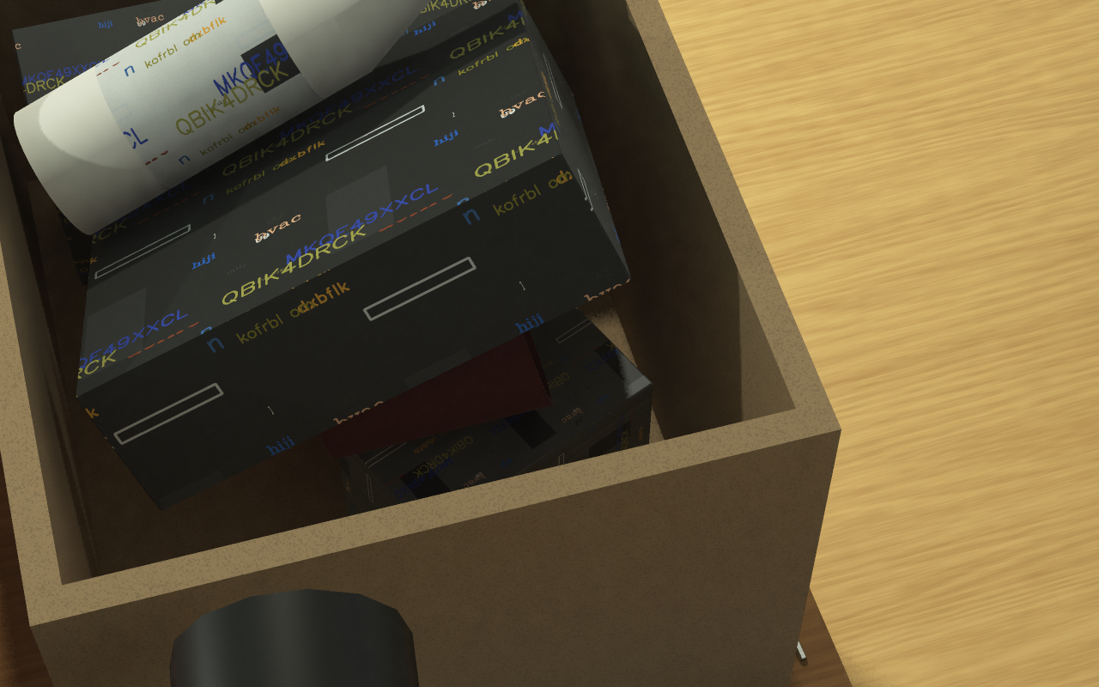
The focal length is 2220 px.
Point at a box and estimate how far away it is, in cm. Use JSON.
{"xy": [346, 255], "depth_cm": 83.7}
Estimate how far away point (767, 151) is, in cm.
223.6
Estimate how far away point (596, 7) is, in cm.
100.2
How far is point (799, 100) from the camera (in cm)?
227.6
